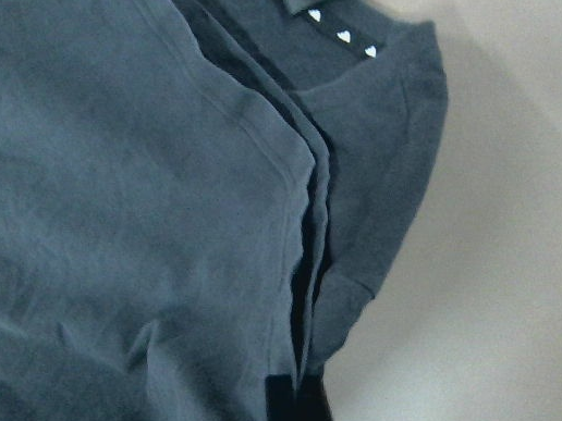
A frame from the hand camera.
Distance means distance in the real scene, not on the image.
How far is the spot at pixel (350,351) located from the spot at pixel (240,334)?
They're about 7.4 centimetres apart.

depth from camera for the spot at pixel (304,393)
Maybe 13.5 centimetres.

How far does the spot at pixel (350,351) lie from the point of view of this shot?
It's roughly 25.7 centimetres from the lens.

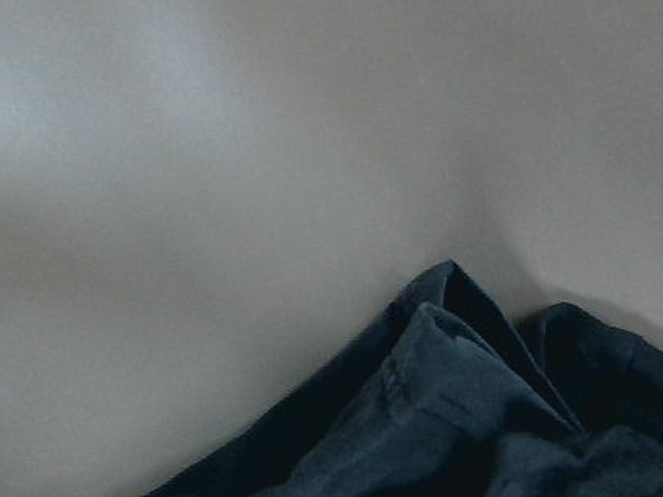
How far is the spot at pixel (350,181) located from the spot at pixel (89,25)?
They're about 14.2 centimetres apart.

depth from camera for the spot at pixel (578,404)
Maybe 24.6 centimetres.

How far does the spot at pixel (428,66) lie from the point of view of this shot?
It's roughly 26.6 centimetres from the lens.

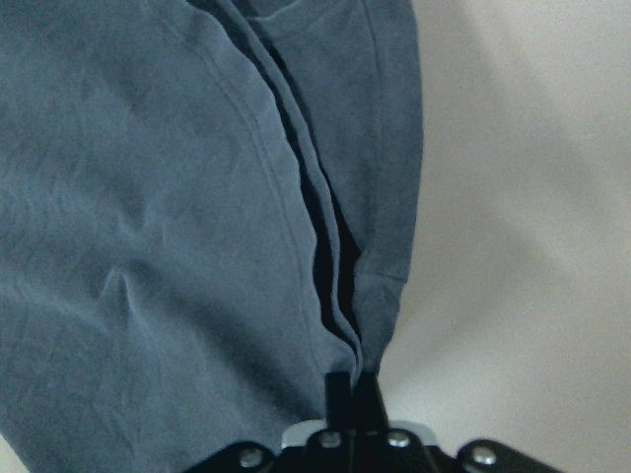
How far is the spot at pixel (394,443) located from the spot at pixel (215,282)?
They're about 11.9 centimetres apart.

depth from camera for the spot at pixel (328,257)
Maybe 17.6 centimetres.

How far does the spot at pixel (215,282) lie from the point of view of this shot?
It's roughly 20.3 centimetres from the lens.

